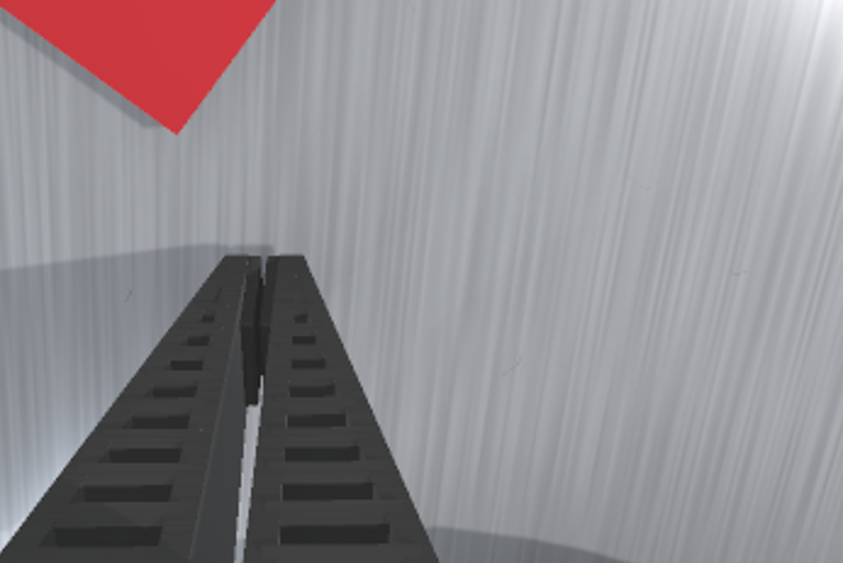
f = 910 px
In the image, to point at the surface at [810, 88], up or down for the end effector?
Up

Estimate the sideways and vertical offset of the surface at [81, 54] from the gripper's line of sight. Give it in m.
Left by 0.026 m and up by 0.039 m

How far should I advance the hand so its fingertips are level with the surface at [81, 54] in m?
0.006 m

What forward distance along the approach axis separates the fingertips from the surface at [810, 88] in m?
0.006 m

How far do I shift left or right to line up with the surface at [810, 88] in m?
Right by 0.084 m

